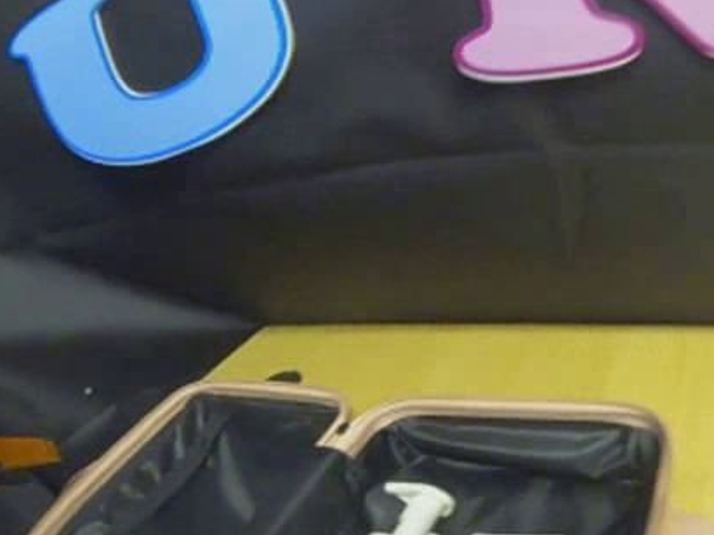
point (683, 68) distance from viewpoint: 11 inches
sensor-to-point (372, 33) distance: 14 inches
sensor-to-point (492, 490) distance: 13 inches
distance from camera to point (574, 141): 14 inches
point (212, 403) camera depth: 20 inches
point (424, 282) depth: 20 inches
